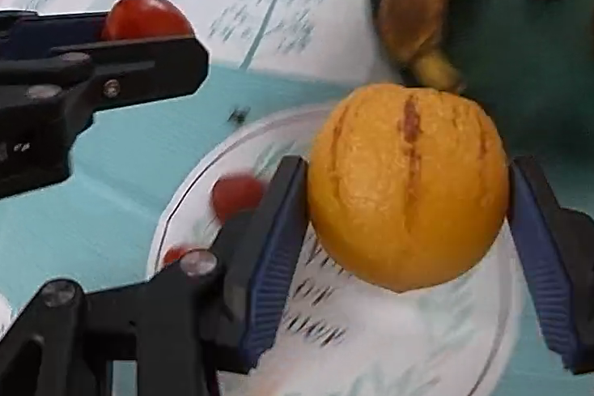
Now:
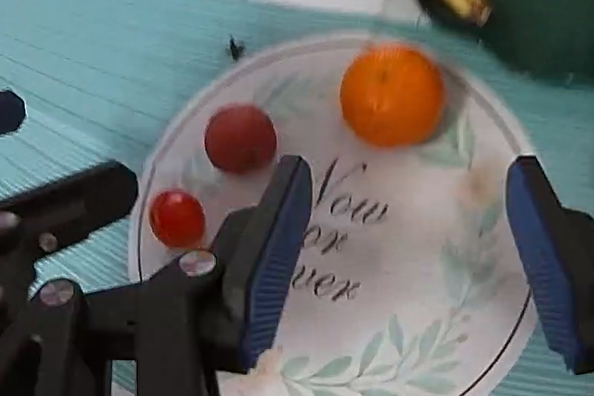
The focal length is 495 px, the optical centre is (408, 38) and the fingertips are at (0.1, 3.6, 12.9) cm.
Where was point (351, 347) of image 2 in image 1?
[338, 386]
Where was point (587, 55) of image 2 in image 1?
[559, 125]
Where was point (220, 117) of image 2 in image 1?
[223, 182]
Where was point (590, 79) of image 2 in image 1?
[558, 150]
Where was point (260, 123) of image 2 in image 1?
[259, 188]
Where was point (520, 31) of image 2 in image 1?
[496, 102]
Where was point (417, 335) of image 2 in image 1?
[396, 378]
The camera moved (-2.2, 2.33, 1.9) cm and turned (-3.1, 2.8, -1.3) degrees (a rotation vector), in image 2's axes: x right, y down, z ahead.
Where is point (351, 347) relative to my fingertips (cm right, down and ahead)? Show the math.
Same point in image 1: (338, 386)
Lens distortion: too large to triangulate
Depth ≈ 17.5 cm
Right of the camera ≈ -2.3 cm
Down from the camera ≈ 12.7 cm
From the fingertips = (right, down, depth) - fingertips = (-2.3, 12.7, 17.5) - (0.1, 3.6, 12.9) = (-2.4, 9.1, 4.6) cm
Would closing now pinch that exact spot? no
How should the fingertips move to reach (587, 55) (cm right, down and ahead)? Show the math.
Same point in image 1: (559, 125)
Lens distortion: small
Corrected for the turn = (559, 125) rotated by (3.1, -2.8, 1.3) degrees = (530, 100)
Disparity in x = 530 - 587 = -57 px
Pixels from centre = 530 - 408 = 122 px
Depth = (focal length · move right - pixels from centre · move ahead) / disparity = (495 · (-2.2) - 122 · 1.9) / (-57) = (-1089 - 231.8) / (-57) = -1320.8 / (-57) = 23.2 cm
Right of the camera ≈ 8.8 cm
Down from the camera ≈ 0.8 cm
From the fingertips = (right, down, depth) - fingertips = (8.8, 0.8, 23.2) - (0.1, 3.6, 12.9) = (8.7, -2.8, 10.3) cm
Would closing now pinch that exact spot? no
